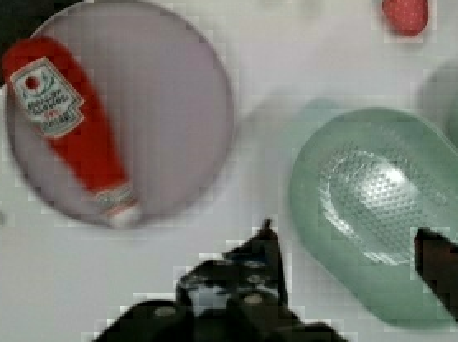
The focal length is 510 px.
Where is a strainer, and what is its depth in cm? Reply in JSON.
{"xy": [399, 211], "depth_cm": 57.0}
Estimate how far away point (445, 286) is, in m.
0.155
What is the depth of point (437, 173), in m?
0.554
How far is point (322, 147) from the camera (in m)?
0.561
